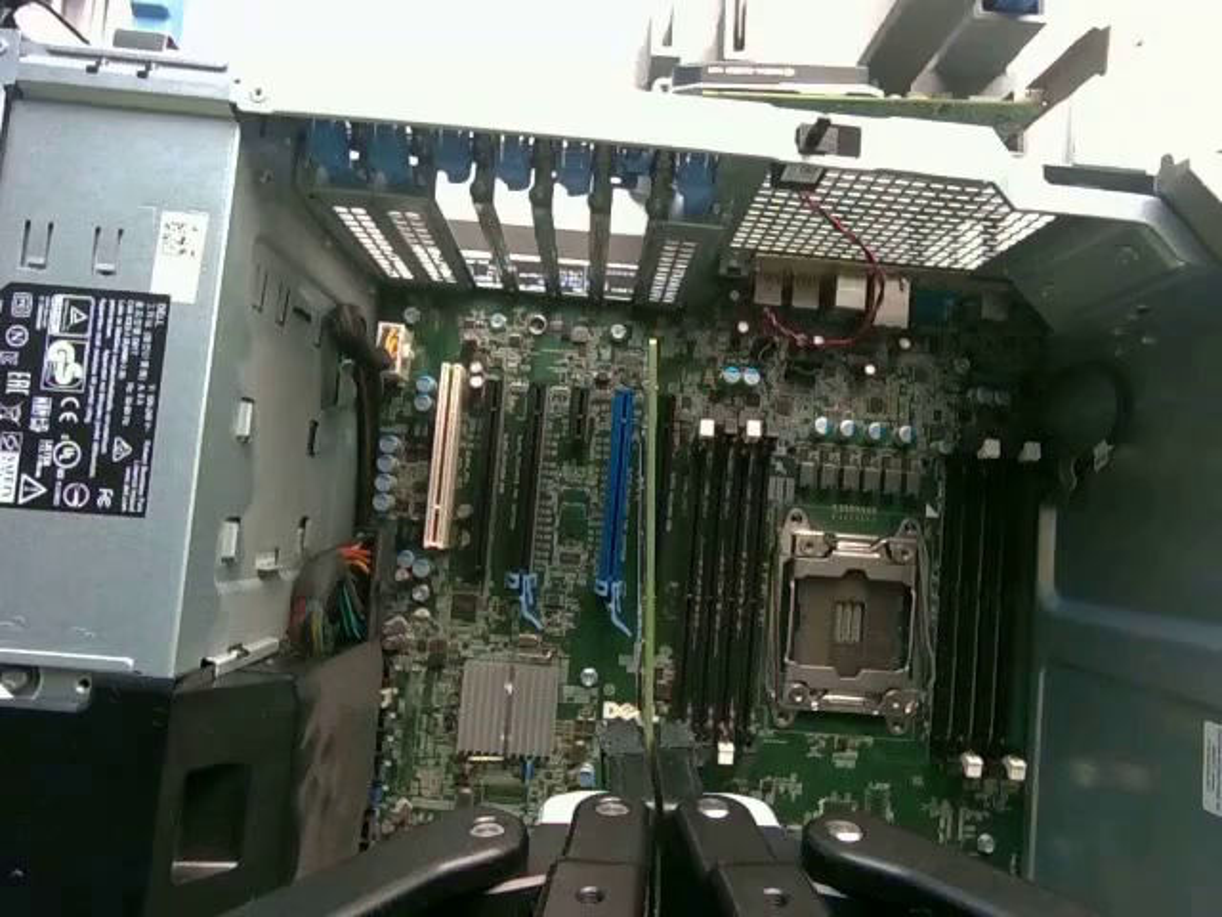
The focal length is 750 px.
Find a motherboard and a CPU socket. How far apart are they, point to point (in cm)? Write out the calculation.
Motherboard: at (846, 491), depth: about 36.4 cm
CPU socket: at (846, 597), depth: about 35.8 cm
Difference in the image plane: about 5.0 cm
Depth difference = 36.4 - 35.8 = 0.6 cm
Total distance = sqrt(difference in the image plane^2 + depth difference^2) = sqrt(5.0^2 + 0.6^2) = 5.0 cm
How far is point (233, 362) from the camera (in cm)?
23.0
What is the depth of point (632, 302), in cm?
36.3
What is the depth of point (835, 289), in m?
0.34
